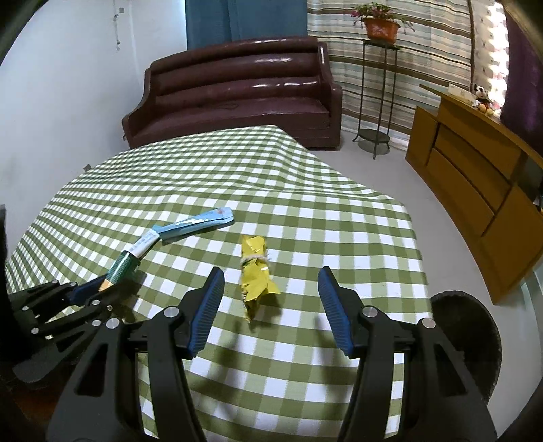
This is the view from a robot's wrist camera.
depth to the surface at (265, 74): 1.61 m
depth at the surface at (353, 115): 1.72 m
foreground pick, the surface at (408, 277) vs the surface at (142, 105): the surface at (408, 277)
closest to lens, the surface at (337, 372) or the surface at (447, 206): the surface at (337, 372)
